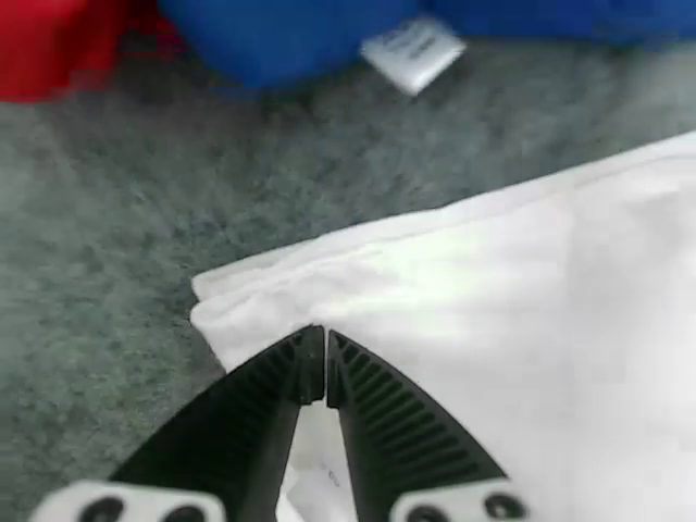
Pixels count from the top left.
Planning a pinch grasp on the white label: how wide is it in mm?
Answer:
Probably around 17mm.
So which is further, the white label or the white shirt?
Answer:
The white shirt sits farther back.
